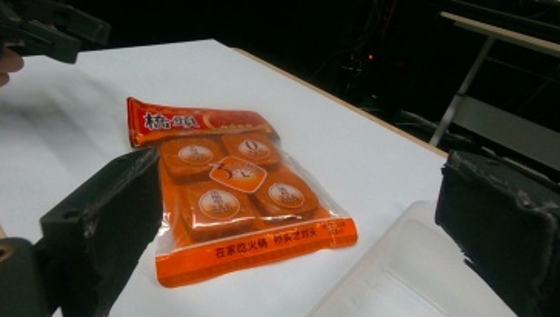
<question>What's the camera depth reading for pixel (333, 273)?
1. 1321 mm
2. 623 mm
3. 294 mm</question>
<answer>3.</answer>
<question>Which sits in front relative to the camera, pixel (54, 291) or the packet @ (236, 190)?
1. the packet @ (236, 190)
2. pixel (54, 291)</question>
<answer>2.</answer>
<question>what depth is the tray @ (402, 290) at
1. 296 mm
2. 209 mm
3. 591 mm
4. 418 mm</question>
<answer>1.</answer>
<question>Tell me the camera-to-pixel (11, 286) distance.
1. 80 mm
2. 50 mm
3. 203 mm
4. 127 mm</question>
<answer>2.</answer>
